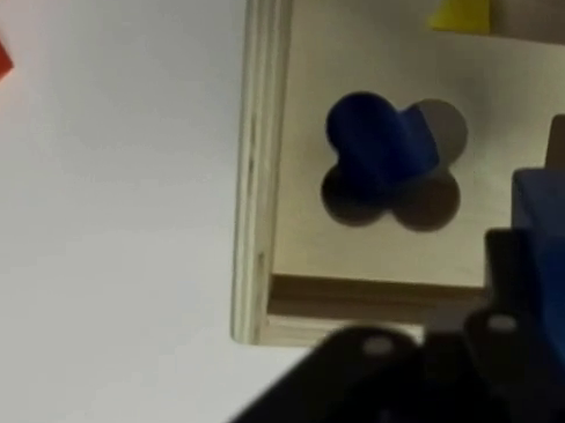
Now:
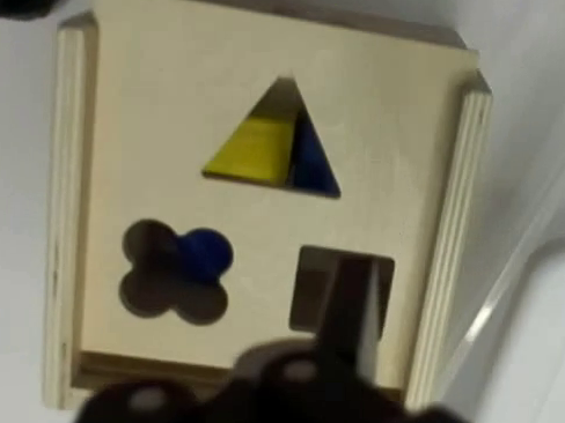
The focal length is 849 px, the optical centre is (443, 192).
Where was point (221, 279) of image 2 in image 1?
[452, 167]
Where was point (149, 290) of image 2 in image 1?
[360, 190]
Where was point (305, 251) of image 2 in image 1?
[558, 122]
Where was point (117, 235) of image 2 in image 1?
[321, 115]
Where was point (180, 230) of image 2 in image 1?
[399, 105]
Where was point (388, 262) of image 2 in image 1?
out of view
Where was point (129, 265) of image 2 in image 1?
[334, 156]
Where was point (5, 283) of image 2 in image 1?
[122, 233]
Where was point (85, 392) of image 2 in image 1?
[288, 326]
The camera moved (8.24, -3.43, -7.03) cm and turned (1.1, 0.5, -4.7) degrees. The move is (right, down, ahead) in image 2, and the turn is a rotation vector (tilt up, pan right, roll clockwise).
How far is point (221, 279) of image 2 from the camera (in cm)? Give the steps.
In image 1: (452, 167)
Lens distortion: small
Corrected for the turn = (452, 167) rotated by (-1.1, -0.5, 4.7) degrees = (446, 184)
Disparity in x = 446 - 221 = 225 px
Pixels from centre = 446 - 443 = 3 px
Depth = (focal length × move right - pixels from centre × move ahead) / disparity = (849 × 8.24 - 3 × (-7.03)) / 225 = (6995.76 - (-21.09)) / 225 = 7016.85 / 225 = 31.2 cm
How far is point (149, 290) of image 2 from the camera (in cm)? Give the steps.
In image 1: (360, 190)
Lens distortion: small
Corrected for the turn = (360, 190) rotated by (-1.1, -0.5, 4.7) degrees = (352, 199)
Disparity in x = 352 - 149 = 203 px
Pixels from centre = 352 - 443 = -91 px
Depth = (focal length × move right - pixels from centre × move ahead) / disparity = (849 × 8.24 - (-91) × (-7.03)) / 203 = (6995.76 - 639.73) / 203 = 6356.03 / 203 = 31.3 cm
